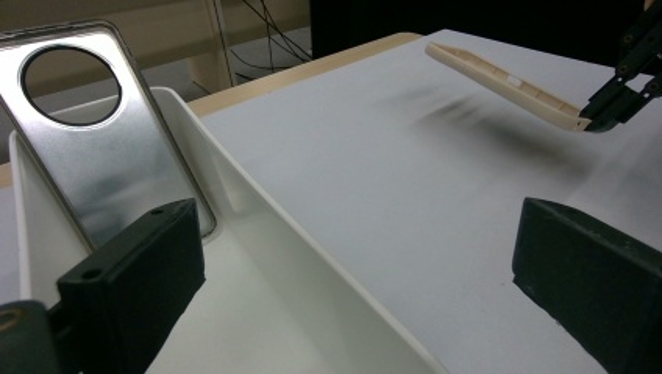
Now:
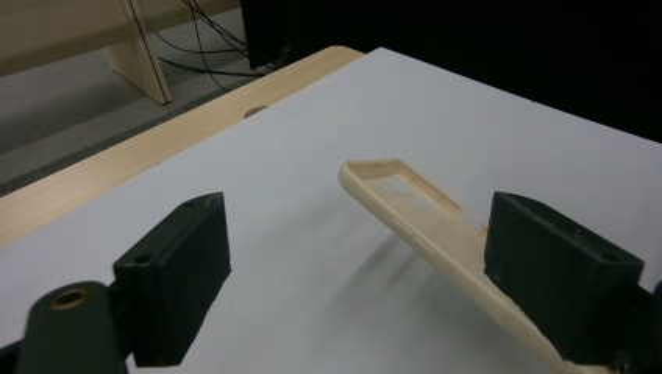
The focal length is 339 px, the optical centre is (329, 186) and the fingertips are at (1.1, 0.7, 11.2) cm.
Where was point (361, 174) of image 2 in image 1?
[445, 51]
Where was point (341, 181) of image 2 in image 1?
[428, 53]
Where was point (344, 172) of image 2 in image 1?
[430, 47]
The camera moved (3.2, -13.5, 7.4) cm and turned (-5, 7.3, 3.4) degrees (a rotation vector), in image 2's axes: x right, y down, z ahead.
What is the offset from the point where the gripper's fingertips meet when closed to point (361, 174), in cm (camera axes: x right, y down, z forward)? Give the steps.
In image 1: (445, 51)
Lens distortion: small
Without the rotation = (445, 51) rotated by (5, -7.3, -3.4) degrees = (393, 15)
Parallax in y = 15 - 174 = -159 px
Pixels from centre = 15 - 186 = -171 px
Depth = (focal length × move down - pixels from centre × move ahead) / parallax = (339 × (-13.5) - (-171) × 7.4) / (-159) = (-4576.5 - (-1265.4)) / (-159) = -3311.1 / (-159) = 20.8 cm
Right of the camera = (x - centre x) × depth / focal length = (361 - 329) × 20.8 / 339 = 2.0 cm
Down from the camera = (y - centre y) × depth / focal length = (174 - 186) × 20.8 / 339 = -0.7 cm
From the fingertips = (right, down, depth) - fingertips = (2.0, -0.7, 20.8) - (1.1, 0.7, 11.2) = (0.9, -1.4, 9.6) cm
Between the fingers? no
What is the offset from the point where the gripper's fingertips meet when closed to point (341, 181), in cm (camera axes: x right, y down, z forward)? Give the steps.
In image 1: (428, 53)
Lens distortion: small
Without the rotation = (428, 53) rotated by (5, -7.3, -3.4) degrees = (377, 17)
Parallax in y = 17 - 181 = -164 px
Pixels from centre = 17 - 186 = -169 px
Depth = (focal length × move down - pixels from centre × move ahead) / parallax = (339 × (-13.5) - (-169) × 7.4) / (-164) = (-4576.5 - (-1250.6)) / (-164) = -3325.9 / (-164) = 20.3 cm
Right of the camera = (x - centre x) × depth / focal length = (341 - 329) × 20.3 / 339 = 0.7 cm
Down from the camera = (y - centre y) × depth / focal length = (181 - 186) × 20.3 / 339 = -0.3 cm
From the fingertips = (right, down, depth) - fingertips = (0.7, -0.3, 20.3) - (1.1, 0.7, 11.2) = (-0.4, -1.0, 9.1) cm
Between the fingers? no
